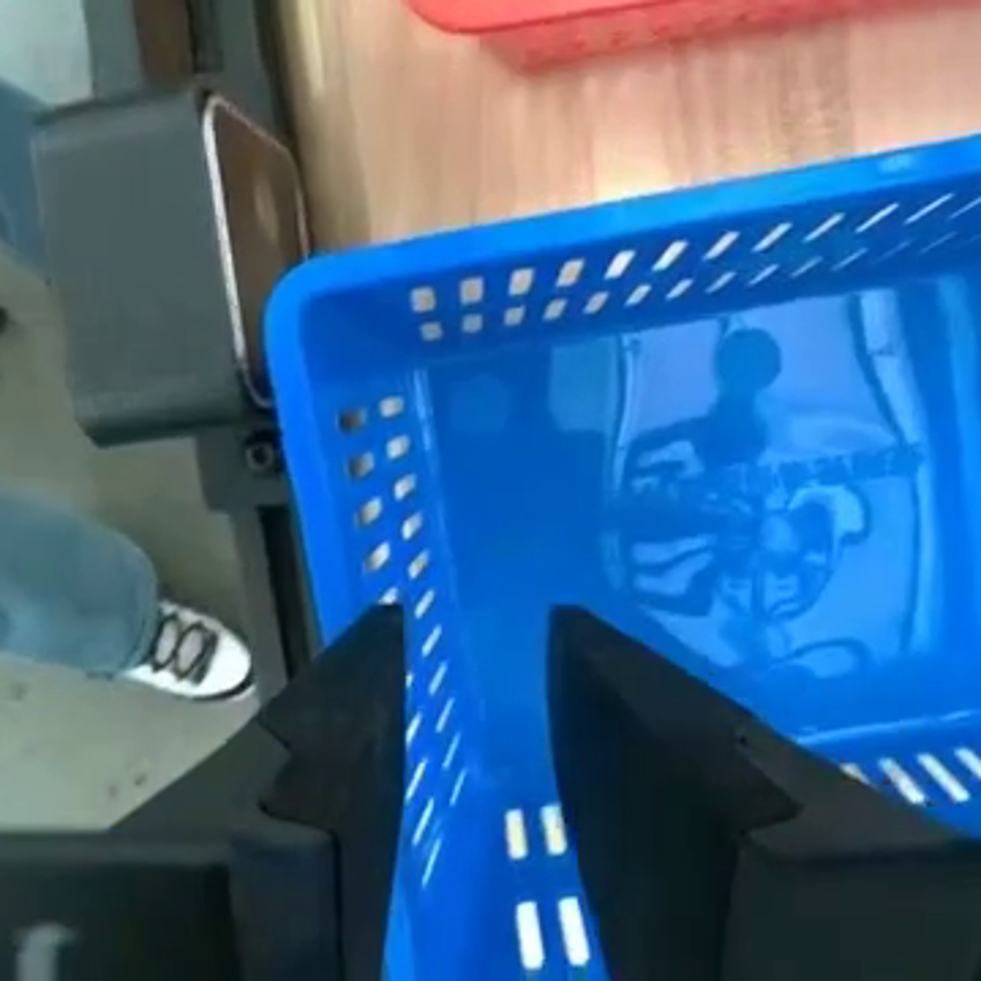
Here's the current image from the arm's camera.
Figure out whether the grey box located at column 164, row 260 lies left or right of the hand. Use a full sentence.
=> Compared with the jaws, the grey box located at column 164, row 260 is off to the left.
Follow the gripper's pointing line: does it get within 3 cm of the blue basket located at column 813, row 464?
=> No
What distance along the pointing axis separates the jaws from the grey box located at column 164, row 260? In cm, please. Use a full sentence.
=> The axial distance from the jaws to the grey box located at column 164, row 260 is 1.9 cm.
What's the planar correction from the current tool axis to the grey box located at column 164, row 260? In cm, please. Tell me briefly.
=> It's 4.1 cm to the left and 4.4 cm up.
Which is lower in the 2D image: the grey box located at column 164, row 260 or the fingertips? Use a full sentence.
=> In the 2D image, the fingertips appear lower than the grey box located at column 164, row 260.
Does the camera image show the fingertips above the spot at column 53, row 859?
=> Yes.
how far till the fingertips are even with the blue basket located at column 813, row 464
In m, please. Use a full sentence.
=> Along the gripper's pointing direction, the blue basket located at column 813, row 464 lies ahead of the fingertips by 0.060 m.
